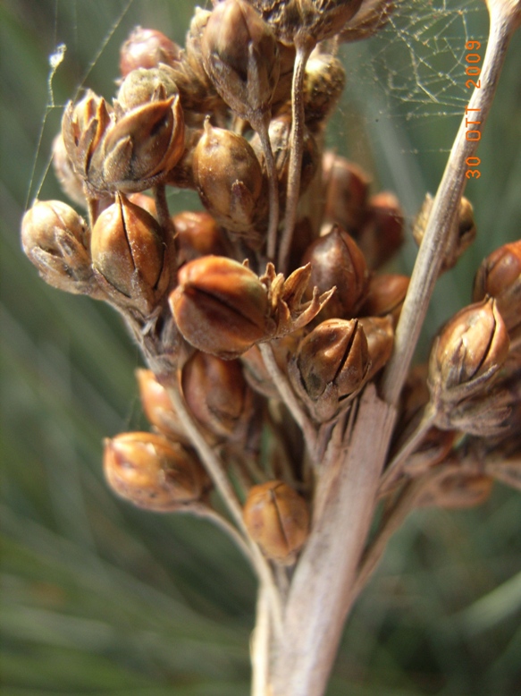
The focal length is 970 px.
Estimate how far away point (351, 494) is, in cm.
4.5
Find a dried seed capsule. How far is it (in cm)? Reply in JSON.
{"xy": [130, 254], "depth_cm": 3.8}
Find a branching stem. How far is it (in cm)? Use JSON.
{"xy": [295, 150], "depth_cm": 3.8}
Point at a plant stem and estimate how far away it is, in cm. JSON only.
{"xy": [332, 556], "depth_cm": 4.6}
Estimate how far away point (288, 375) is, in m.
0.041
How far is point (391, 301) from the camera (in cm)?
4.4
